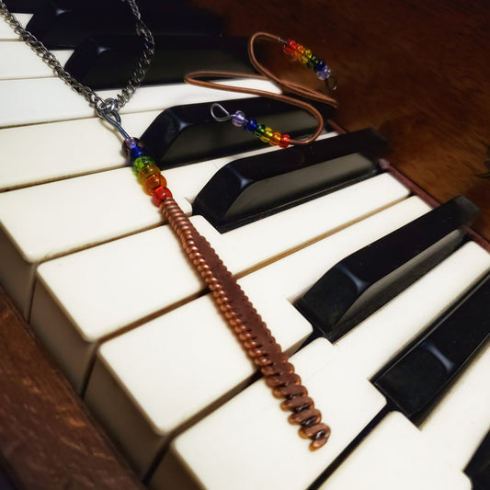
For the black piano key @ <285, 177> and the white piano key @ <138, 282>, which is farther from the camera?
Given the black piano key @ <285, 177> and the white piano key @ <138, 282>, the farther one from the lens is the black piano key.
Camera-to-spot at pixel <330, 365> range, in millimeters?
Seen from the camera, the spot at pixel <330, 365> lies at a depth of 228 millimeters.
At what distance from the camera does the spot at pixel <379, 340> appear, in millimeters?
The depth of the spot at pixel <379, 340> is 242 millimeters.
